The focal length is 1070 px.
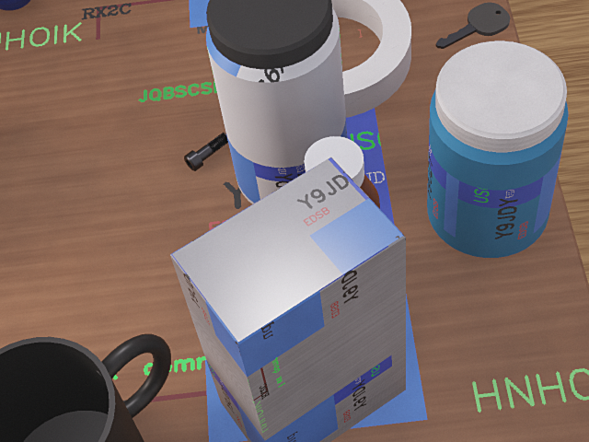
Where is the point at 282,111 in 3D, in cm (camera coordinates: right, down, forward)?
(-0.7, -6.0, 58.5)

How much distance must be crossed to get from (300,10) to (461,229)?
0.527 ft

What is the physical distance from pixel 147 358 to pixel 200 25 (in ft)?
0.878

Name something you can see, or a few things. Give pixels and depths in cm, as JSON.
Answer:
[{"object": "mug", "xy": [74, 390], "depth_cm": 58.7}]

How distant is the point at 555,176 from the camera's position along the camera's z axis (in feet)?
1.980

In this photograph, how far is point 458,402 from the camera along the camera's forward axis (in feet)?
1.954

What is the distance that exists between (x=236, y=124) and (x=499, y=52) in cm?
15.2

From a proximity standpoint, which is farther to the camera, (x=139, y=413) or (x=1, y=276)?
(x=1, y=276)

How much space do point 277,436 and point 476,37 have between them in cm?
34.2

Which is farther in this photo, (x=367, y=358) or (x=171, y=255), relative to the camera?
(x=367, y=358)

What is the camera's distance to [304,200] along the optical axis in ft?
1.595

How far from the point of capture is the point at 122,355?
0.543 metres

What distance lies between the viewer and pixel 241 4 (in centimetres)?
57.1

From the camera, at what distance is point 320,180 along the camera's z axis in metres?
0.491

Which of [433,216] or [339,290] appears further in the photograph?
[433,216]

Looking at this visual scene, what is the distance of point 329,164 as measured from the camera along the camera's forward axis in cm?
49.6

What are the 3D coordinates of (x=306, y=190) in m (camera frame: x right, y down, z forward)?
(0.006, -0.014, 0.489)

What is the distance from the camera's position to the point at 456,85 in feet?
1.868
